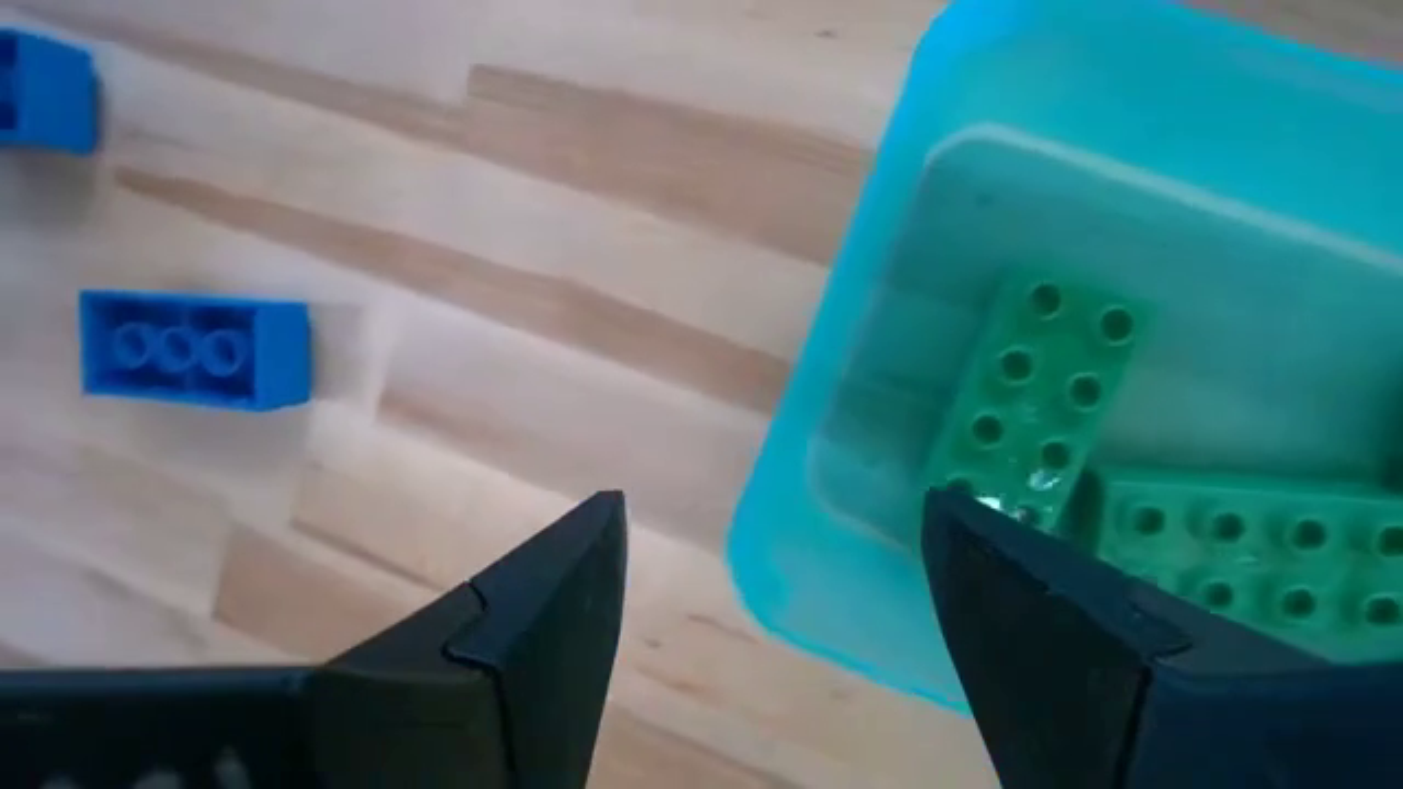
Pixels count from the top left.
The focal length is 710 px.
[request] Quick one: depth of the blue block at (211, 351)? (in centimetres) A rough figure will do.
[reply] 21 centimeters
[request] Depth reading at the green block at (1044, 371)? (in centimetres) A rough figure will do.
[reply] 16 centimeters
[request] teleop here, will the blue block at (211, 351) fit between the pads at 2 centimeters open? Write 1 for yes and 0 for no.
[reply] 0
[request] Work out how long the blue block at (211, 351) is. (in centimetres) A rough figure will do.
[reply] 7 centimeters
